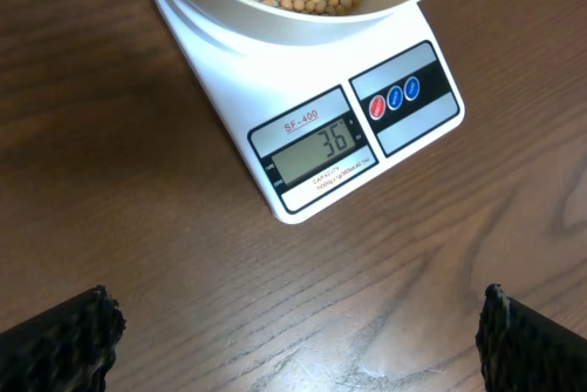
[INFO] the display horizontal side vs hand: right
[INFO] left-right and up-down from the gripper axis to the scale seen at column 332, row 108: right: 1.8 cm / up: 1.0 cm
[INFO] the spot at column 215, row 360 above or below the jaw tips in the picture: below
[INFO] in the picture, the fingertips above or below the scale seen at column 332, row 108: below
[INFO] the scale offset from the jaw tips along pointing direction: 15.7 cm
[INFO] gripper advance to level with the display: 14.7 cm
